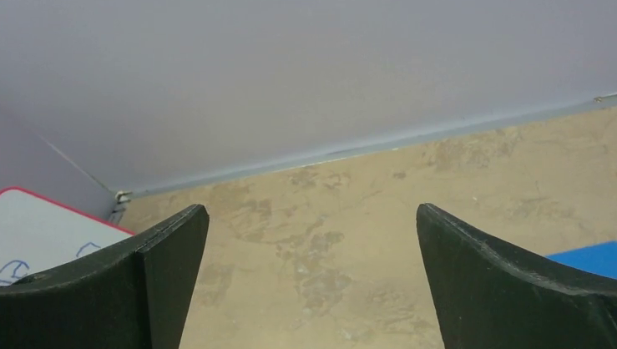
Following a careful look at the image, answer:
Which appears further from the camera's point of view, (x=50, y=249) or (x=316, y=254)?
(x=50, y=249)

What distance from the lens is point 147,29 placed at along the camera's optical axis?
1.983 feet

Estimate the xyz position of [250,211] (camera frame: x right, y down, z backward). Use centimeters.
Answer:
(-11.7, 7.6, -74.3)

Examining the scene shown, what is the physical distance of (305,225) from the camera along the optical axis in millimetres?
659

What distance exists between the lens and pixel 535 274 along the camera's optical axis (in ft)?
0.248

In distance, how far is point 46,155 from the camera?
0.873m

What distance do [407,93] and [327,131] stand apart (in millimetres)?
177

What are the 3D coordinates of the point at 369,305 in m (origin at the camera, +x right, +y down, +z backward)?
(0.087, 0.187, -0.517)

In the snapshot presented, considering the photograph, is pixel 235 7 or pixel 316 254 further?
pixel 316 254

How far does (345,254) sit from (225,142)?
376 millimetres

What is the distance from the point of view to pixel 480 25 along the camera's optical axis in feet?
1.738

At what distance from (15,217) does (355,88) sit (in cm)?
64.7

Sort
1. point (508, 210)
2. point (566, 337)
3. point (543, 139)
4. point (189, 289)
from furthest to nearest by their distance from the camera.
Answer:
1. point (543, 139)
2. point (508, 210)
3. point (189, 289)
4. point (566, 337)

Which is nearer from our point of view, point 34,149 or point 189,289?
point 189,289

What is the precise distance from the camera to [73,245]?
0.671 meters

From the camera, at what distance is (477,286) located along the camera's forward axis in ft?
0.308

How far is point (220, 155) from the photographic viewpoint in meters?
0.833

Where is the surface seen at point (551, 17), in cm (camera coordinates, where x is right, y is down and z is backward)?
(34.8, -22.4, -50.7)

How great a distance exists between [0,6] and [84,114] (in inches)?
9.32

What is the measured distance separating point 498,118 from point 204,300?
0.619 metres

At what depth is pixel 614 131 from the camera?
0.538m

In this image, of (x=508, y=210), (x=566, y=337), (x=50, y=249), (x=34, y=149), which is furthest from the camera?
(x=34, y=149)

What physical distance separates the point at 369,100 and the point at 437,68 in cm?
12.8
